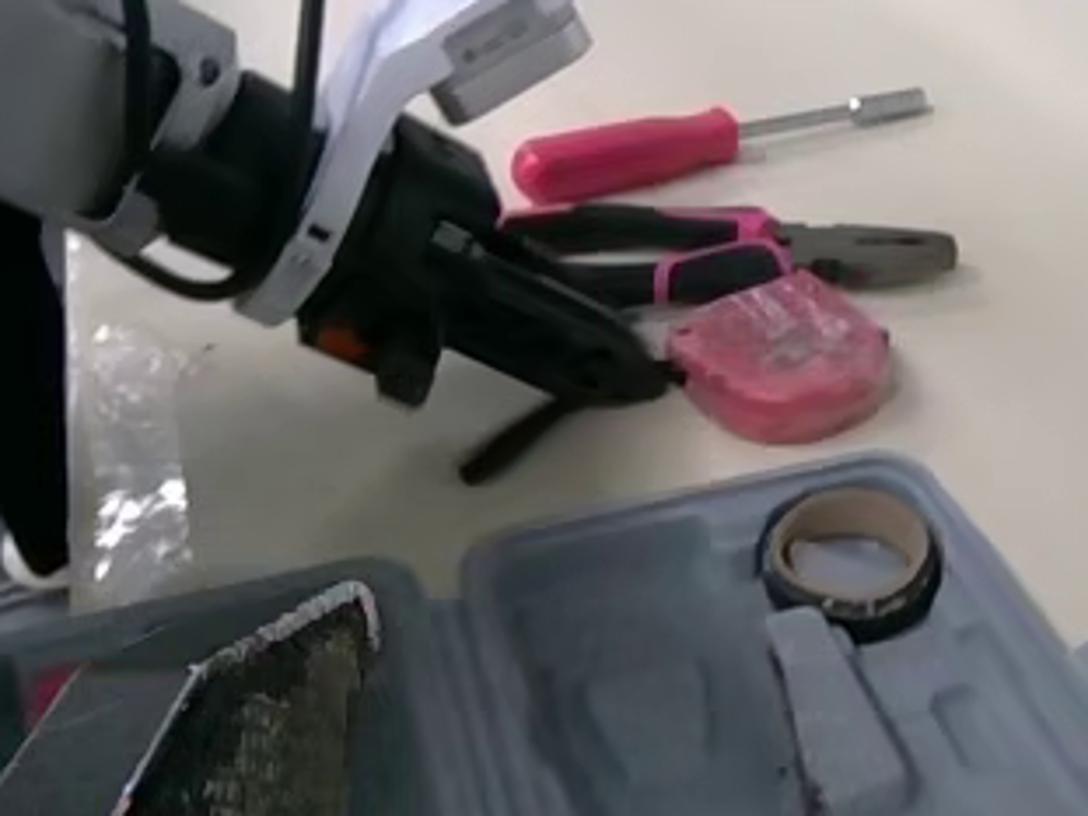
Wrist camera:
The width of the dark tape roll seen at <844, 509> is 4.4cm.
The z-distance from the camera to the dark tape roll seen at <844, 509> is 34.2cm.
